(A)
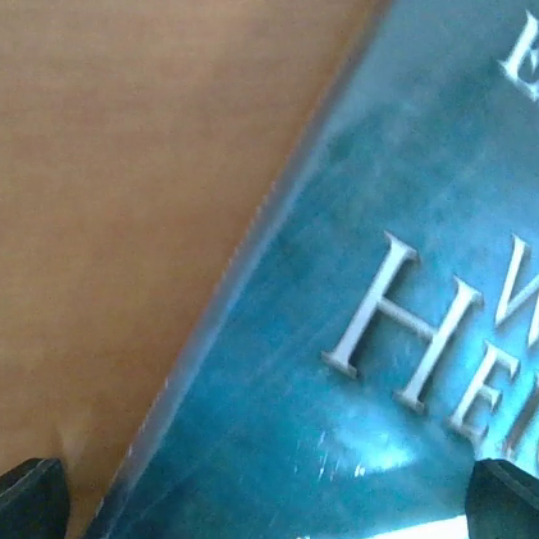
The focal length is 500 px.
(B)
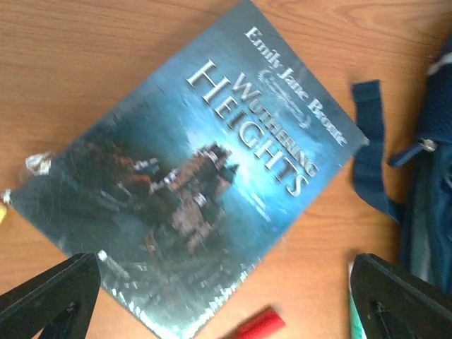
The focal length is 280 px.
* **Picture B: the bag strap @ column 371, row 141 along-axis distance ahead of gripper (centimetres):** 16
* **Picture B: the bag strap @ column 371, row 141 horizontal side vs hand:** right
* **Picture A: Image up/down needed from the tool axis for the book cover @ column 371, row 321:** up
